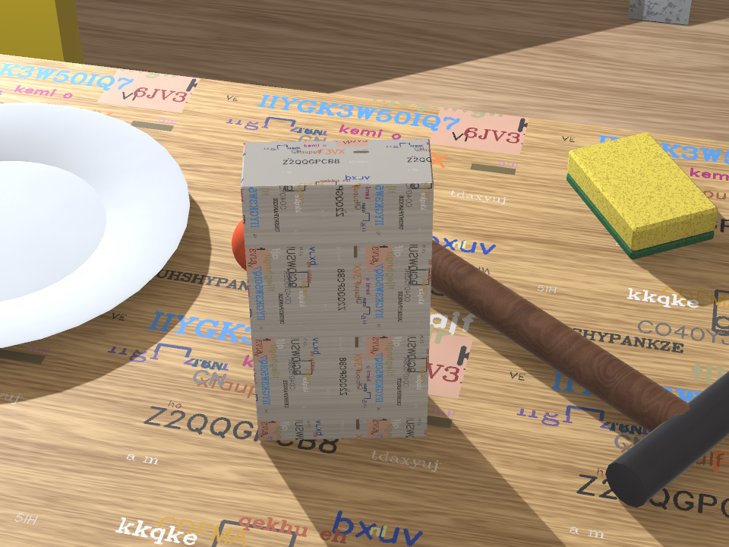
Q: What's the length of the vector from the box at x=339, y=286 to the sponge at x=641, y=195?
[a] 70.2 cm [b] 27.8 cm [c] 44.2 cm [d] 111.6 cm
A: b
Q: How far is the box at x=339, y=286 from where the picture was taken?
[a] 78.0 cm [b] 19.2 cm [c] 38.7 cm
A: a
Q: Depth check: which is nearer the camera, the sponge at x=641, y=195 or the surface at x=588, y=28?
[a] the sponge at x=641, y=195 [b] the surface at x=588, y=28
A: a
